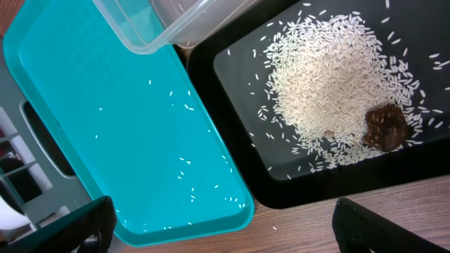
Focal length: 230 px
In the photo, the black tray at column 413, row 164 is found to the right of the gripper.
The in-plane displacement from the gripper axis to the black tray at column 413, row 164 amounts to 17.4 centimetres to the right and 4.8 centimetres down.
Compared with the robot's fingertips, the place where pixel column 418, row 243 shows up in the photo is lower.
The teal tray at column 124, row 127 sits 28.6 centimetres from the gripper's fingertips.
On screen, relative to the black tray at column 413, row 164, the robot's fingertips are lower.
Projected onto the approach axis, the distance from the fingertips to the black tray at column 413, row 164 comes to 10.4 centimetres.
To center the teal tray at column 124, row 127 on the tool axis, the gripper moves 14.9 centimetres to the left and 7.2 centimetres down.
